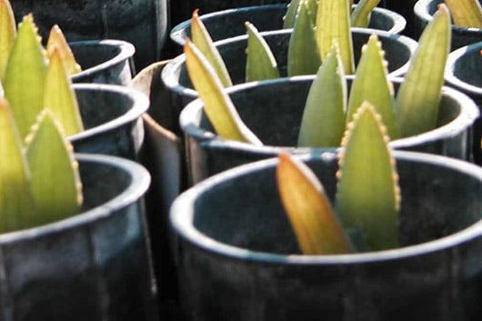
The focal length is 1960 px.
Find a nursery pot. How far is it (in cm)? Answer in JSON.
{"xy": [286, 120], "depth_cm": 71.1}
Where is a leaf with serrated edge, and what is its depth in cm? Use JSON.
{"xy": [369, 182], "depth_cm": 60.5}
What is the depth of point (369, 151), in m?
0.600
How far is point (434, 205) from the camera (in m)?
0.624
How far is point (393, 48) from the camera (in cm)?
75.3
